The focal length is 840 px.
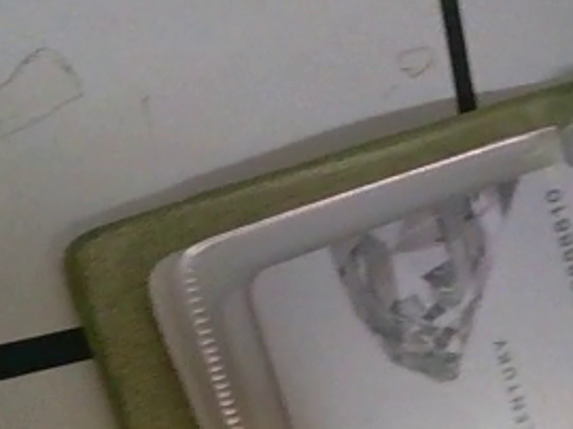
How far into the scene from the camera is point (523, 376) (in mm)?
117

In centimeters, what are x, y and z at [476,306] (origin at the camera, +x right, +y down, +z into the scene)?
(2.6, 1.3, 11.5)

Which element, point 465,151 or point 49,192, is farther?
point 465,151

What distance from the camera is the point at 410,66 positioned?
4.90 inches

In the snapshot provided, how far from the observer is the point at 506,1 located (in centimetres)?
13.4

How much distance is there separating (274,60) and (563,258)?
0.051 metres

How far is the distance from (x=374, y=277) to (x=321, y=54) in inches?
1.27

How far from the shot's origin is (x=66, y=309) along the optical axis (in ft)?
0.330

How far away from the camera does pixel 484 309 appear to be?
0.377 feet

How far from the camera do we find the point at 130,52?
4.18 inches

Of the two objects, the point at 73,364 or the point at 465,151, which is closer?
the point at 73,364

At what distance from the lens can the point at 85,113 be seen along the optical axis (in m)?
0.103

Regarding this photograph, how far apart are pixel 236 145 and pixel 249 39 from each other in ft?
0.048

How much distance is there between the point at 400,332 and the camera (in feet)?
0.363

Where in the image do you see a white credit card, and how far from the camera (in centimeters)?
(463, 389), 11.3 centimeters

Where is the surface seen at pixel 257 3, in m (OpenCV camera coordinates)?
(-0.004, -0.029, 0.114)

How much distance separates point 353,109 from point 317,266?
25 millimetres
